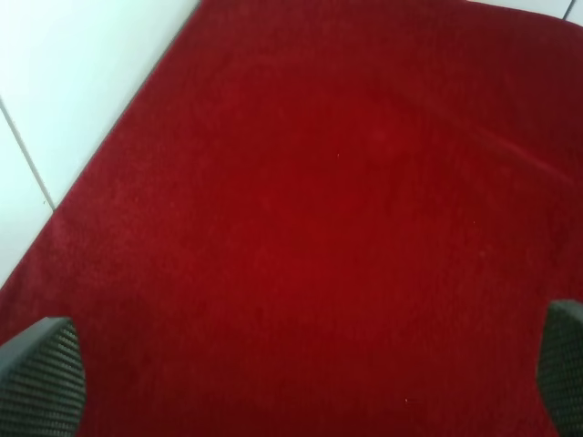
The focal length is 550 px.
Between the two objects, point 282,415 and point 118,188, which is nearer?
point 282,415

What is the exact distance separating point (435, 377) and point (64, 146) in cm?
31.6

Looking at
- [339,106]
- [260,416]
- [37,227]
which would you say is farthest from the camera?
[339,106]

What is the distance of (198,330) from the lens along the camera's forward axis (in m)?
0.376

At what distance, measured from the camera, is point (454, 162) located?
475mm

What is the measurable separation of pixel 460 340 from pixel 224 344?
0.162m

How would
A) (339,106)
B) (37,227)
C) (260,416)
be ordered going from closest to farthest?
(260,416), (37,227), (339,106)

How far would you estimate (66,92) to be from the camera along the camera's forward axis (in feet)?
1.354

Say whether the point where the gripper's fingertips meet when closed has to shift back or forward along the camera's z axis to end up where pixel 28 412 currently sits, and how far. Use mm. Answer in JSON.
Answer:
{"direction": "back", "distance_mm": 22}

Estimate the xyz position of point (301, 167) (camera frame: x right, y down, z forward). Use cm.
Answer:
(0.6, -4.3, 46.0)

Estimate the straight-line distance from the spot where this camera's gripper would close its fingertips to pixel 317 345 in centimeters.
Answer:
26.3

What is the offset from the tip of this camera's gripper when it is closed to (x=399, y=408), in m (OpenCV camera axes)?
(0.064, 0.093, 0.238)

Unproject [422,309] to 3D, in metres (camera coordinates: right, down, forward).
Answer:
(0.091, 0.064, 0.398)

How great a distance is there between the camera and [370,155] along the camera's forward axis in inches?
18.63

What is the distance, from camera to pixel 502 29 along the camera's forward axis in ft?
1.893

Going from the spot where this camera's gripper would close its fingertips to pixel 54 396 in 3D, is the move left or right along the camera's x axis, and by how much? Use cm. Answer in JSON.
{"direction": "left", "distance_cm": 5.0}

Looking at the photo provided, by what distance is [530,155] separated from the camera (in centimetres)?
48.6

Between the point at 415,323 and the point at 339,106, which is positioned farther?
the point at 339,106

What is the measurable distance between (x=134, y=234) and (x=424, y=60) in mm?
323

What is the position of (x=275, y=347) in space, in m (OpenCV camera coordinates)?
(-0.013, 0.086, 0.374)

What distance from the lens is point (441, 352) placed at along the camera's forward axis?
1.248ft

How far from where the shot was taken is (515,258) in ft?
1.402

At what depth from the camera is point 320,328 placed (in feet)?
1.258

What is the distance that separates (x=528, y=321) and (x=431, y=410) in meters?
0.101

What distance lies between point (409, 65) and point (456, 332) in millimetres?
273

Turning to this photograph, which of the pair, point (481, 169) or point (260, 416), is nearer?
point (260, 416)

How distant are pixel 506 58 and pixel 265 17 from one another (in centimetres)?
24.2
